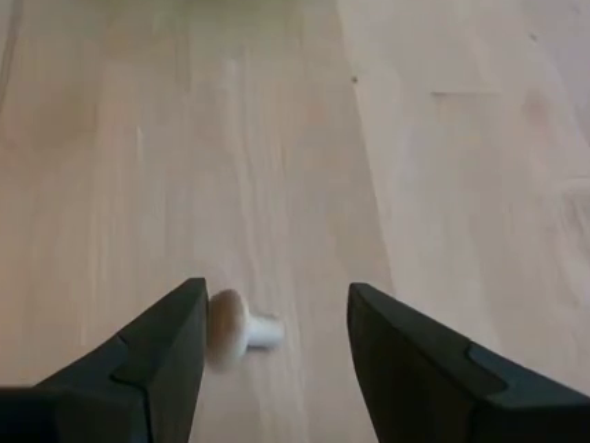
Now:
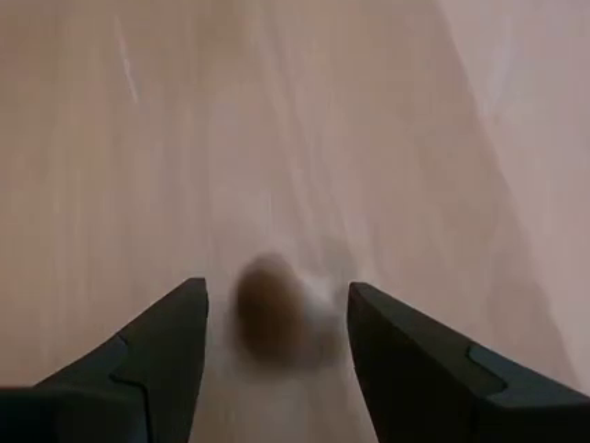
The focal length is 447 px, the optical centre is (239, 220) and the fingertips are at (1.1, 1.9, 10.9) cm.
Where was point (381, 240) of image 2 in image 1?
[302, 283]
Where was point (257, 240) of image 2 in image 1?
[221, 279]
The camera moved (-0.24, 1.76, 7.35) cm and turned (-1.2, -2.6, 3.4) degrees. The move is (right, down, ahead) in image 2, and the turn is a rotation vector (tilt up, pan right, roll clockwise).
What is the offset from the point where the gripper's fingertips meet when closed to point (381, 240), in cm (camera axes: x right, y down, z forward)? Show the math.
Same point in image 1: (302, 283)
Lens distortion: small
With the camera's turn undone = (302, 283) rotated by (1.2, 2.6, -3.4) degrees = (326, 269)
Shift in x = 326 − 381 = -55 px
Pixels from centre = 326 − 239 = 87 px
Depth = (focal length × move right − pixels from centre × move ahead) ÷ shift = (447 × (-0.24) − 87 × 7.35) ÷ (-55) = (-107.28 − 639.45) ÷ (-55) = -746.73 ÷ (-55) = 13.6 cm
Right of the camera = (x − centre x) × depth ÷ focal length = (381 − 239) × 13.6 ÷ 447 = 4.3 cm
Down from the camera = (y − centre y) × depth ÷ focal length = (240 − 220) × 13.6 ÷ 447 = 0.6 cm
From the fingertips = (right, down, depth) − fingertips = (4.3, 0.6, 13.6) − (1.1, 1.9, 10.9) = (3.2, -1.3, 2.7) cm
Would closing now pinch that exact spot? no
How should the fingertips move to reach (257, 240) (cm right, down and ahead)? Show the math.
Same point in image 1: (221, 279)
Lens distortion: small
With the camera's turn undone = (221, 279) rotated by (1.2, 2.6, -3.4) degrees = (245, 270)
Shift in y = 270 − 240 = 30 px
Pixels from centre = 270 − 220 = 50 px
Depth = (focal length × move down − pixels from centre × move ahead) ÷ shift = (447 × 1.76 − 50 × 7.35) ÷ 30 = (786.72 − 367.5) ÷ 30 = 419.22 ÷ 30 = 14.0 cm
Right of the camera = (x − centre x) × depth ÷ focal length = (257 − 239) × 14.0 ÷ 447 = 0.6 cm
Down from the camera = (y − centre y) × depth ÷ focal length = (240 − 220) × 14.0 ÷ 447 = 0.6 cm
From the fingertips = (right, down, depth) − fingertips = (0.6, 0.6, 14.0) − (1.1, 1.9, 10.9) = (-0.5, -1.3, 3.1) cm
Would closing now pinch that exact spot? no
